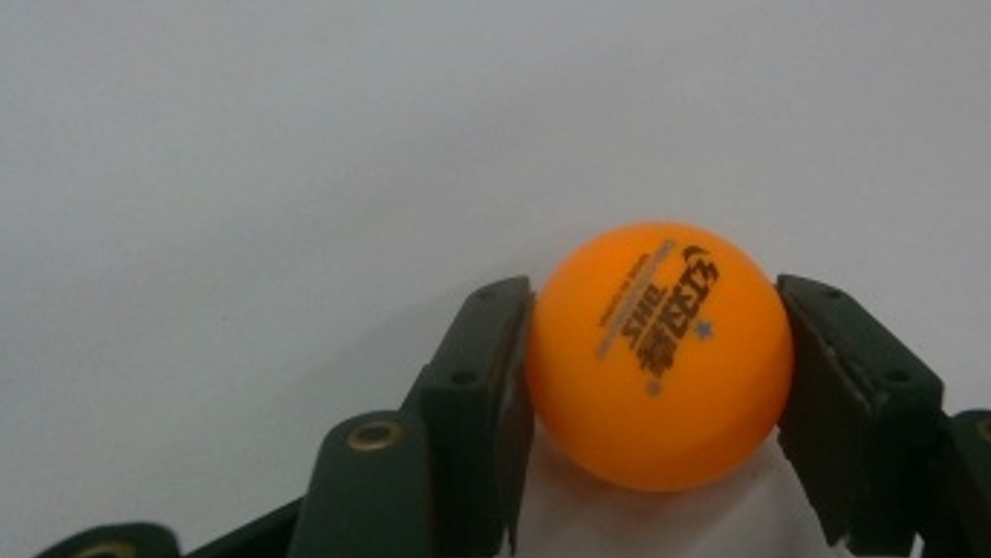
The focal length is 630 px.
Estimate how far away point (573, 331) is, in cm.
7.6
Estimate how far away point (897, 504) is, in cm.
7.0
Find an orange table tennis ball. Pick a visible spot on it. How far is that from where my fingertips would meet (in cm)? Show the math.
Where the fingertips would meet: pixel (646, 330), depth ≈ 11.4 cm
Orange table tennis ball: pixel (657, 357), depth ≈ 7.1 cm
Forward = object depth − fingertip depth = 7.1 − 11.4 = -4.3 cm
Right of the fingertips ≈ -0.2 cm
Down from the fingertips ≈ 0.0 cm
Straight-line distance = √(forward² + right² + down²) = √((-4.3)² + (-0.2)² + 0.0²) = 4.3 cm
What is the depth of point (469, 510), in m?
0.072
